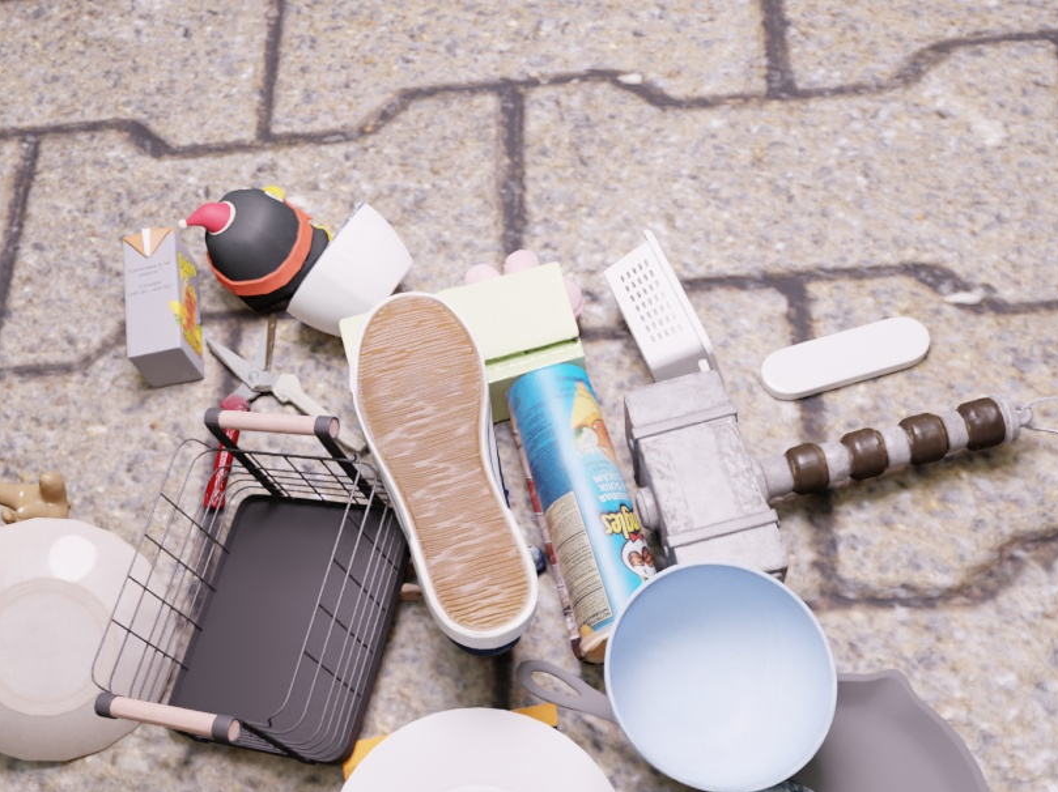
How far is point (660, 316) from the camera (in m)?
0.95
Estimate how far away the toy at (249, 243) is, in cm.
105.8
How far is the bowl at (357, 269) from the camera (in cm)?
103.0
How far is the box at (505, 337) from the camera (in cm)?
96.9
